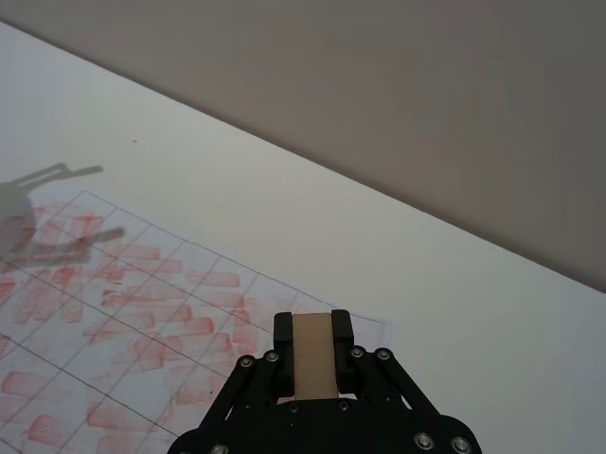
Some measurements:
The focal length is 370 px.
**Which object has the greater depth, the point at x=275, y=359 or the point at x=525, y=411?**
the point at x=525, y=411

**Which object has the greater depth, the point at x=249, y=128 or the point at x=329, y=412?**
the point at x=249, y=128

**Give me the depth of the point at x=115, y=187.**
31.8 cm

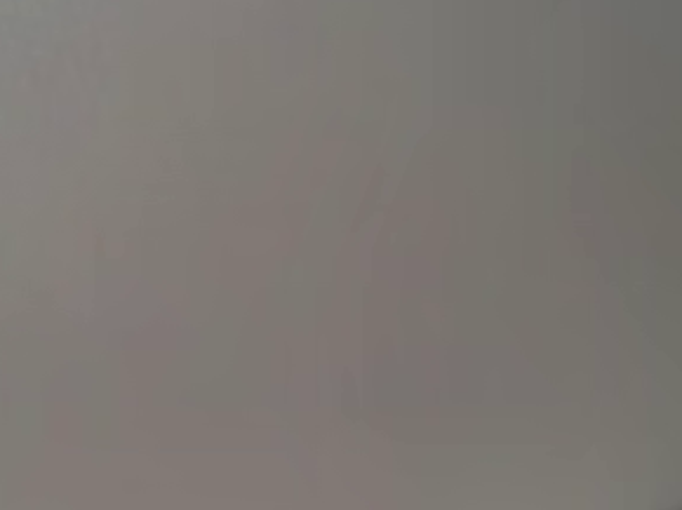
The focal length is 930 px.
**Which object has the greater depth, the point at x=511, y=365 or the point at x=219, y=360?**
the point at x=511, y=365

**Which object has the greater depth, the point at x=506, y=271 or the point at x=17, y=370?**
the point at x=506, y=271

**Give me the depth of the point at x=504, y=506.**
42.2 cm

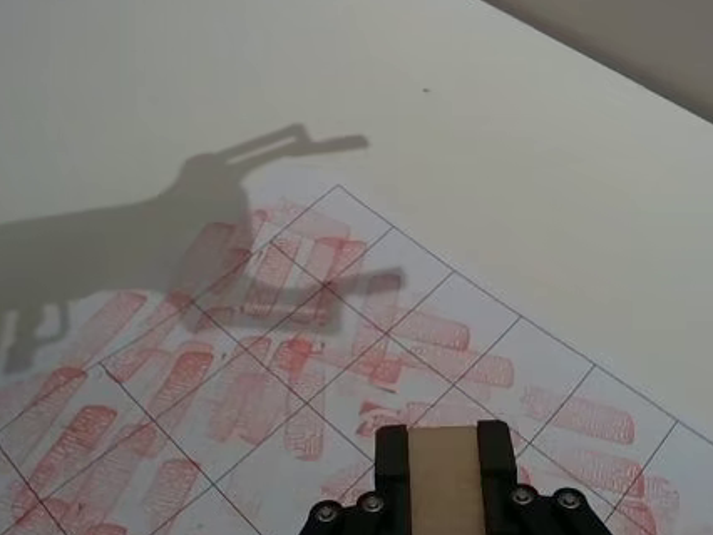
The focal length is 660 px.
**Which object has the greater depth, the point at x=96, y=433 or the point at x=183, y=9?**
the point at x=183, y=9

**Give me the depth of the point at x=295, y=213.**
28.4 cm

